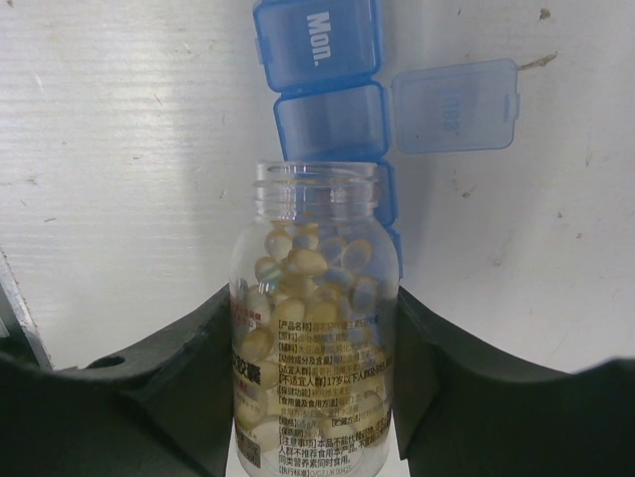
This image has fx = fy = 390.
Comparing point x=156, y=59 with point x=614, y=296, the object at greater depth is point x=614, y=296.
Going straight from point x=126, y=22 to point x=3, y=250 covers 12.0 cm.
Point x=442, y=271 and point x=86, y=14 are 18.1 cm apart.
